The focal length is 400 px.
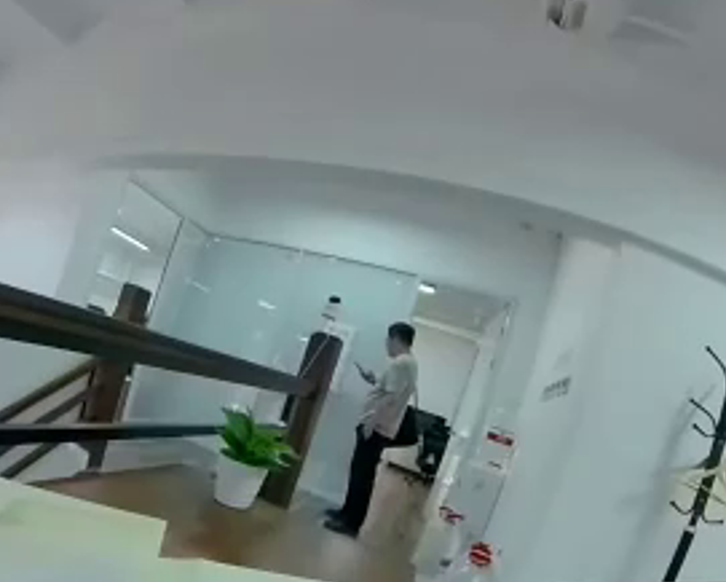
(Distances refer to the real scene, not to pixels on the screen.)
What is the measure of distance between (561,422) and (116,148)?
3.430m

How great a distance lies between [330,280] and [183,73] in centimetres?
228.4

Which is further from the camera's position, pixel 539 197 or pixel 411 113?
pixel 411 113

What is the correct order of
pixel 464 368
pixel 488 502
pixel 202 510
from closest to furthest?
pixel 202 510 < pixel 488 502 < pixel 464 368

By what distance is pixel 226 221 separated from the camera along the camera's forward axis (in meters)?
4.605

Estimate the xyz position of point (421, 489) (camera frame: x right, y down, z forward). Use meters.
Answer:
(0.660, 1.996, 3.820)

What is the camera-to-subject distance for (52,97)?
3.275 metres

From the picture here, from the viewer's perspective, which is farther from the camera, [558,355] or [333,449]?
[333,449]

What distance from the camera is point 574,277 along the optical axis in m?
2.855

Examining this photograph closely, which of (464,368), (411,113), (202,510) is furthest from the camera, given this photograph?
(464,368)

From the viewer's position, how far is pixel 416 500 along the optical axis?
3.708m

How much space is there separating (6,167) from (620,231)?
4861 millimetres

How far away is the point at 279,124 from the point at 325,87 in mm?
348

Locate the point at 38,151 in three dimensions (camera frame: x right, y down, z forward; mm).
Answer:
(-2761, -1454, 3080)

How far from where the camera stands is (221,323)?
14.193ft

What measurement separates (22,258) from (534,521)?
13.667 ft

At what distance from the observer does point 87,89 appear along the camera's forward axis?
3155 millimetres

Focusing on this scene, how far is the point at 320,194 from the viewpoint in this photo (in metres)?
4.269

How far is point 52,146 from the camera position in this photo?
3056mm

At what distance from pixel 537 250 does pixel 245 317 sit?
2.970 meters

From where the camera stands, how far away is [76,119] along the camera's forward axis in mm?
3065

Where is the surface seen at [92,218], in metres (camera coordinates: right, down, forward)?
(-2.269, -0.759, 3.172)

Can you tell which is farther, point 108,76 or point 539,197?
point 108,76
